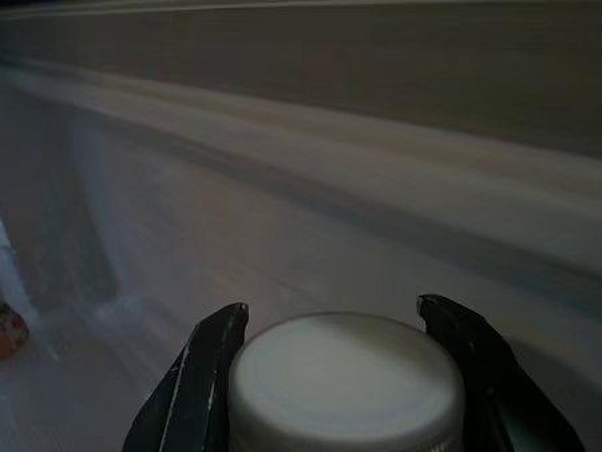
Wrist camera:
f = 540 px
In camera coordinates, the white cap at pixel [345, 395] has a depth of 3 inches.
In camera coordinates, pixel [402, 376] has a depth of 3 inches.
In camera coordinates, pixel [503, 429] has a depth of 3 inches.
In camera coordinates, pixel [166, 420] has a depth of 3 inches.
In camera coordinates, pixel [505, 137] has a depth of 4 inches.
In camera coordinates, pixel [406, 444] has a depth of 3 inches.
